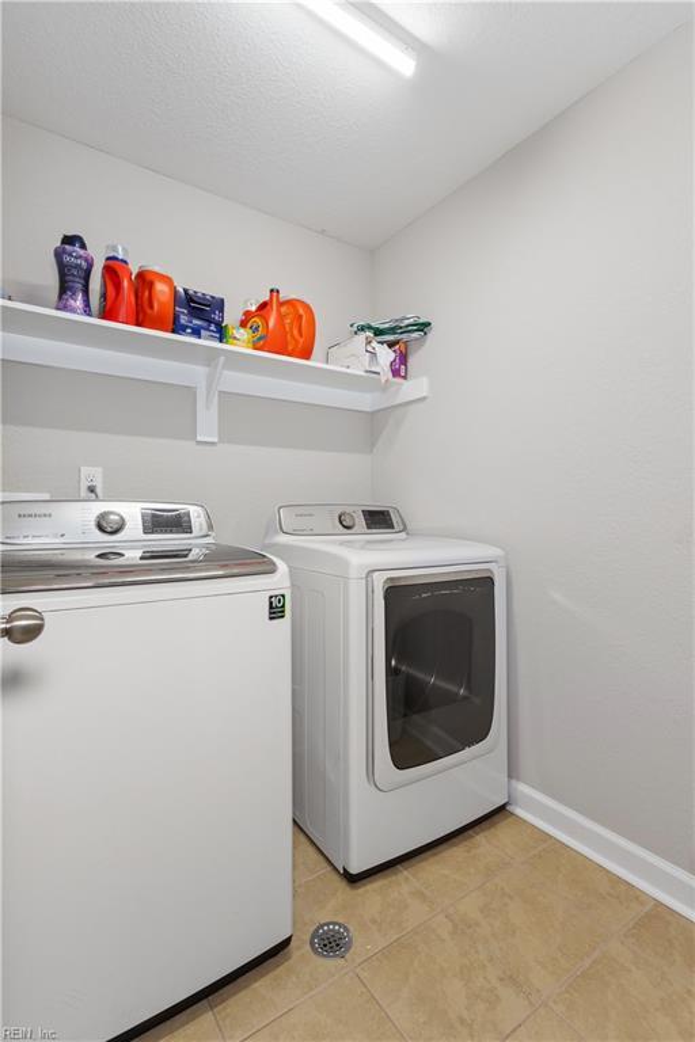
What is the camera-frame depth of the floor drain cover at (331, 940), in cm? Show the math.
Opposite edges: (309, 941), (352, 941)
Actual size parallel to the image plane ≈ 11.4 cm
Apparent size = 352 - 309 = 43 px
Focal length ≈ 480 px
Distance from the camera = focal length · actual size / apparent size = 480 · 11.4 / 43 = 127.3 cm
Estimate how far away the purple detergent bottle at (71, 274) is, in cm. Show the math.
Opposite edges: (73, 233), (73, 314)
Actual size parallel to the image plane ≈ 26.1 cm
Apparent size = 314 - 233 = 81 px
Distance from the camera = focal length · actual size / apparent size = 480 · 26.1 / 81 = 154.7 cm
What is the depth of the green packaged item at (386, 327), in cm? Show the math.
Opposite edges: (352, 334), (432, 323)
Actual size parallel to the image plane ≈ 36.4 cm
Apparent size = √((432 - 352)² + (334 - 323)²) = 81 px
Distance from the camera = focal length · actual size / apparent size = 480 · 36.4 / 81 = 215.7 cm
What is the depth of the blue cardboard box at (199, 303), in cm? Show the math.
Opposite edges: (174, 300), (224, 310)
Actual size parallel to the image plane ≈ 18.7 cm
Apparent size = √((224 - 174)² + (310 - 300)²) = 51 px
Distance from the camera = focal length · actual size / apparent size = 480 · 18.7 / 51 = 176.0 cm
